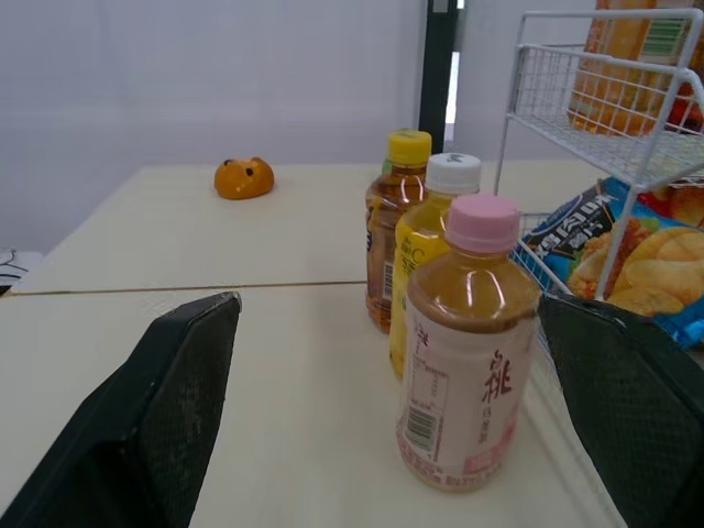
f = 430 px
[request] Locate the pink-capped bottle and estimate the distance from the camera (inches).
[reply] <466, 350>, 7.7 inches
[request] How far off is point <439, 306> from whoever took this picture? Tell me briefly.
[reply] Maybe 7.6 inches.
